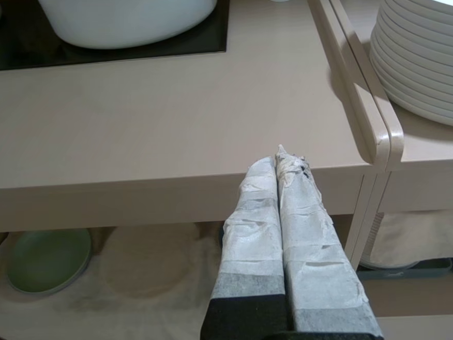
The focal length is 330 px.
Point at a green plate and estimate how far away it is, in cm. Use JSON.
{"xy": [47, 260], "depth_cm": 76.9}
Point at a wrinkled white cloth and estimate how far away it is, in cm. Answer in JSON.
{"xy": [133, 306], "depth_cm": 69.9}
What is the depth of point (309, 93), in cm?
42.2
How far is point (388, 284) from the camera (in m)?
0.752
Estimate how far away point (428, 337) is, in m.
0.787
